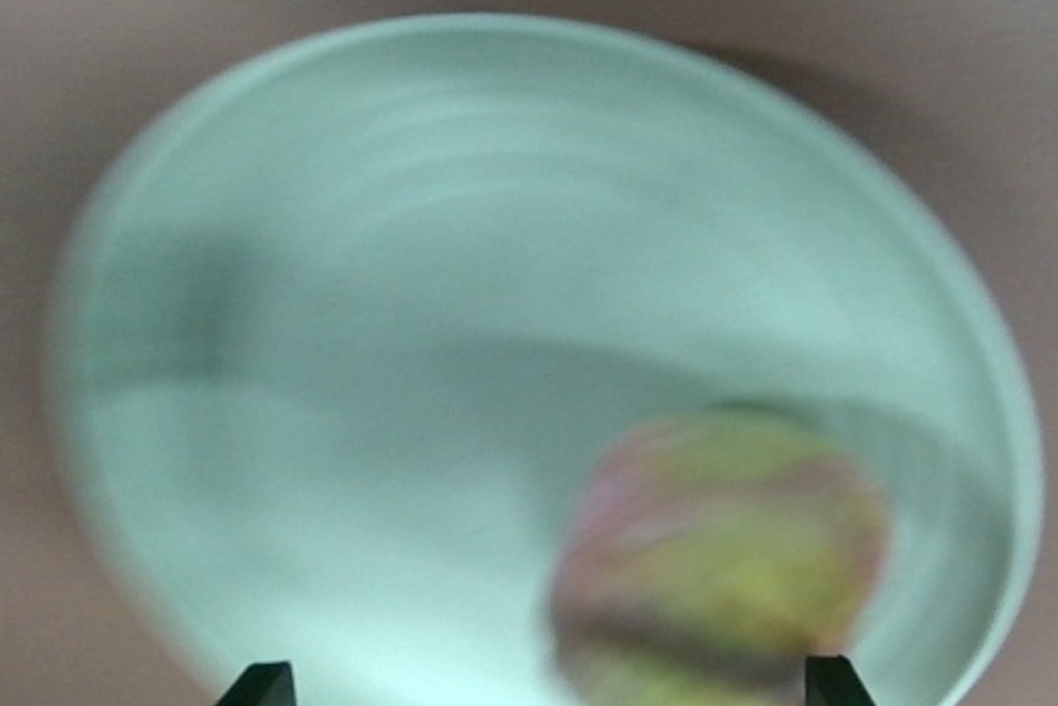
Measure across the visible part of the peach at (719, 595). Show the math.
Physical span ~ 5.7 cm
Endpoints: (570, 533), (842, 647)
Apparent span = sqrt((842 - 570)**2 + (647 - 533)**2) = 295 px
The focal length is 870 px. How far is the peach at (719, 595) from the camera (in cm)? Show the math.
Distance = focal length * physical span / apparent span = 870 * 5.7 / 295 = 16.8 cm
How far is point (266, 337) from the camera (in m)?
0.21
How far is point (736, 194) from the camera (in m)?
0.18
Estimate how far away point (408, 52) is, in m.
0.17
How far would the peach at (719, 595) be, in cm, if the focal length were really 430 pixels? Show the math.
Distance = focal length * physical span / apparent span = 430 * 5.7 / 295 = 8.3 cm
